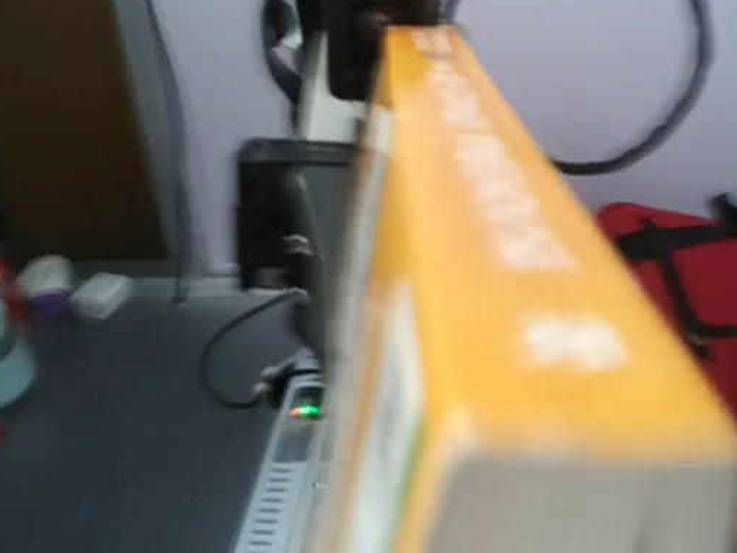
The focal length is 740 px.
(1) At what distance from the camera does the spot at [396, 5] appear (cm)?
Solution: 21.0
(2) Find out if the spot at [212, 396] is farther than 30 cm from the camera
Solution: Yep
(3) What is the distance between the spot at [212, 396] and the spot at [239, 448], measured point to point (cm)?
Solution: 8.1
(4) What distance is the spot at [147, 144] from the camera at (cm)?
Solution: 78.7
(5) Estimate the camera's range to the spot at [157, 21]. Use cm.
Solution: 71.9
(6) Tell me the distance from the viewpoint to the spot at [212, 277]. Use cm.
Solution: 88.6
